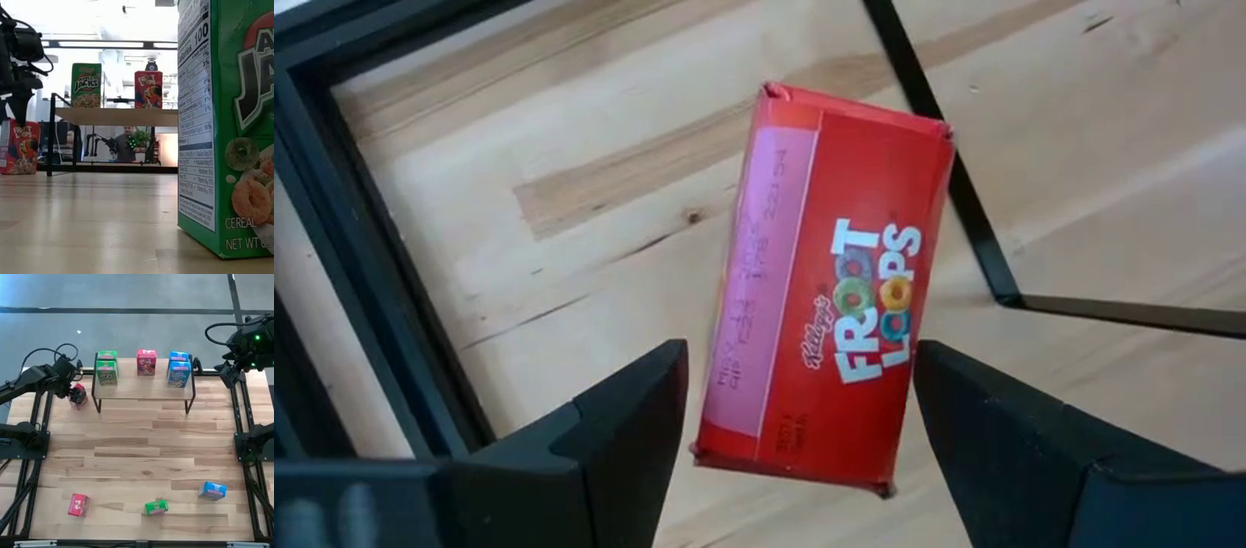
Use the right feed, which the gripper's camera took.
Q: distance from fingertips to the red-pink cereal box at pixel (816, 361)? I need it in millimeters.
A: 24 millimetres
